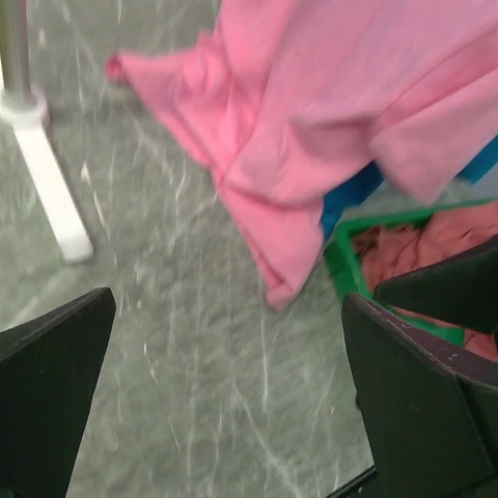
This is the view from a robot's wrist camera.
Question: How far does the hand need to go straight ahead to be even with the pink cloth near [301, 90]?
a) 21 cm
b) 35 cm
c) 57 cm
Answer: b

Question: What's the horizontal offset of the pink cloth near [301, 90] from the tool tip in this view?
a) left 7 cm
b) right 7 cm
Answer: b

